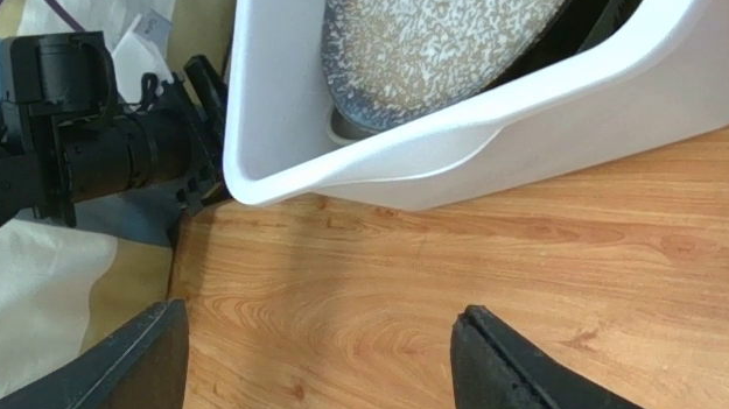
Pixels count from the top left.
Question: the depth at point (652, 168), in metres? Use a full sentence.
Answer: The camera's distance to point (652, 168) comes out to 0.430 m.

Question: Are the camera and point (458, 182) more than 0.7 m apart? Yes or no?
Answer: no

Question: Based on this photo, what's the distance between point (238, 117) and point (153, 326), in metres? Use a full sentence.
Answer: The Euclidean distance from point (238, 117) to point (153, 326) measures 0.384 m.

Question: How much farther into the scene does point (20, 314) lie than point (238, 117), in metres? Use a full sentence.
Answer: Seen from the camera, point (20, 314) lies further off than point (238, 117) by about 0.181 m.

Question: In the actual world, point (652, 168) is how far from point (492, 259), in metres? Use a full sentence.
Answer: The distance of point (652, 168) from point (492, 259) is about 0.117 m.

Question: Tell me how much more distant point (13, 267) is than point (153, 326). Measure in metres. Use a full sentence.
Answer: The range offset of point (13, 267) beyond point (153, 326) is 0.551 m.

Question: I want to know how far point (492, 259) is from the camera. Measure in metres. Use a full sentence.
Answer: In this image, the depth of point (492, 259) is roughly 0.497 m.

